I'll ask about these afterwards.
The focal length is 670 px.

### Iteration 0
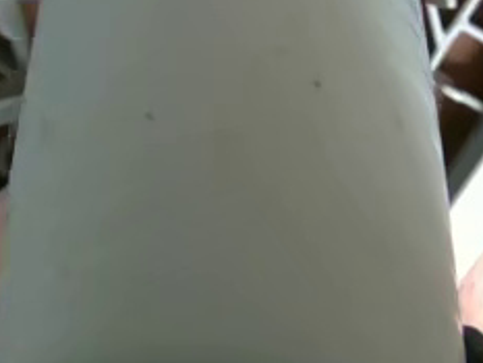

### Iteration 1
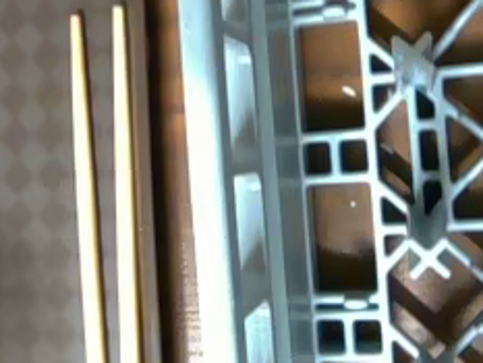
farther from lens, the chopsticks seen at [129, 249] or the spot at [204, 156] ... The chopsticks seen at [129, 249]
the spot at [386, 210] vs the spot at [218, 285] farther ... The spot at [386, 210]
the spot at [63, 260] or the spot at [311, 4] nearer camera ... The spot at [311, 4]
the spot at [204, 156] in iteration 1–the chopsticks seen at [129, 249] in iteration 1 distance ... 4.7 inches
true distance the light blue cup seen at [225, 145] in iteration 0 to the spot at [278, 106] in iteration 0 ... 0.3 inches
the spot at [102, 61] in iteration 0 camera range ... 3.3 inches
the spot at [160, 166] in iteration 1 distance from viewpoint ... 11.2 inches
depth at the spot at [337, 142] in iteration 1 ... 9.9 inches
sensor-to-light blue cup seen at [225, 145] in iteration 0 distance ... 3.0 inches
